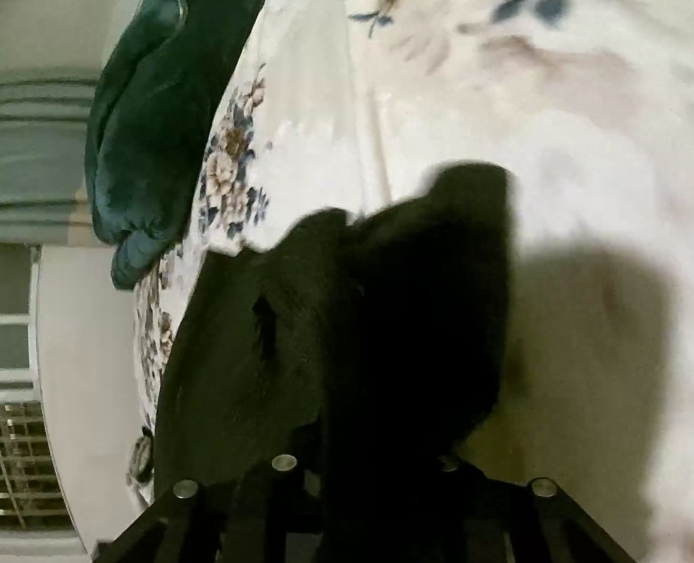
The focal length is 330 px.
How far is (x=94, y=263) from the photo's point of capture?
3.228 ft

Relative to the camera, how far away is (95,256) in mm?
992

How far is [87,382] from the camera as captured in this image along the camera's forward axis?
847 millimetres

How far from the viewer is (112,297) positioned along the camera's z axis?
99.6 centimetres

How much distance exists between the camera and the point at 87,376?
0.852 meters
